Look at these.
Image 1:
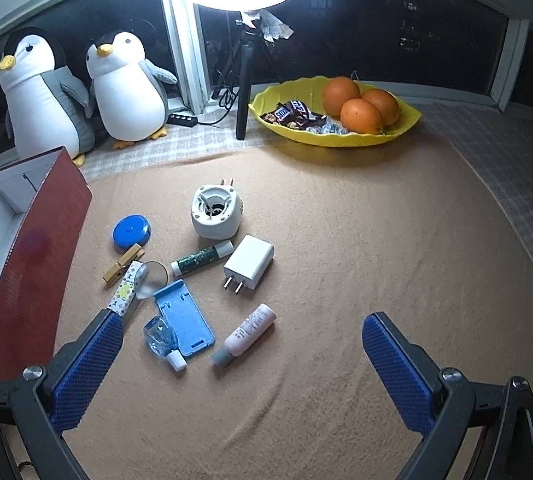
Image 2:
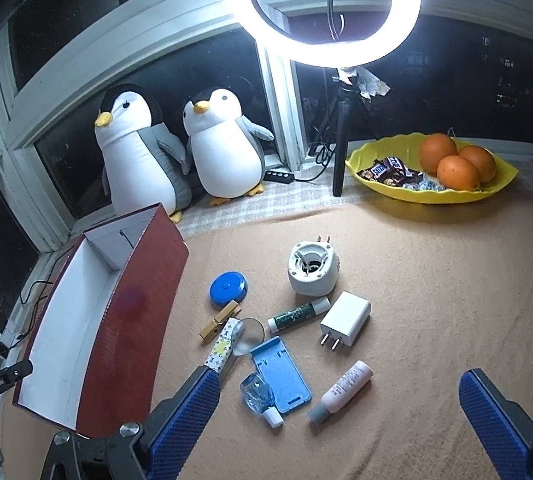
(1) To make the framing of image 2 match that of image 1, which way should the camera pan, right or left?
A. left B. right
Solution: B. right
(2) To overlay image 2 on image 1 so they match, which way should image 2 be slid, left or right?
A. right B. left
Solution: B. left
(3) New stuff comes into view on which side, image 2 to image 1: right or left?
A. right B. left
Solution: A. right
